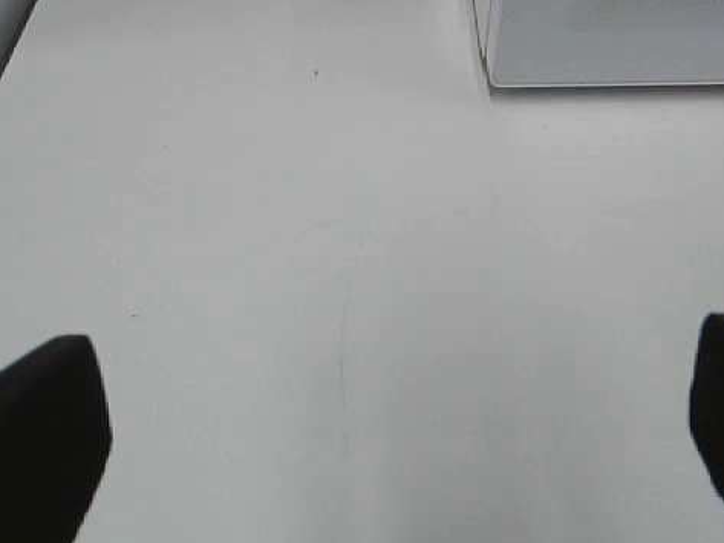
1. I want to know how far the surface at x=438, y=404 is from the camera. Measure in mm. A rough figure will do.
Around 391 mm.
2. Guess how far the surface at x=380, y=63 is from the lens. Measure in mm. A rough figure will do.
Around 557 mm.
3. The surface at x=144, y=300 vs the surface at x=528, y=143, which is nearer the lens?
The surface at x=144, y=300.
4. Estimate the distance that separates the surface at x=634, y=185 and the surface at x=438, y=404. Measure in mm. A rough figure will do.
Around 202 mm.
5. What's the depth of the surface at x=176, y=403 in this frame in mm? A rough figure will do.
Around 398 mm.
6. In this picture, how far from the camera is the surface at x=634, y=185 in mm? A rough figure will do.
Around 475 mm.
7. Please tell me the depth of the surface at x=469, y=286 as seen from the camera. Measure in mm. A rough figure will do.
Around 434 mm.
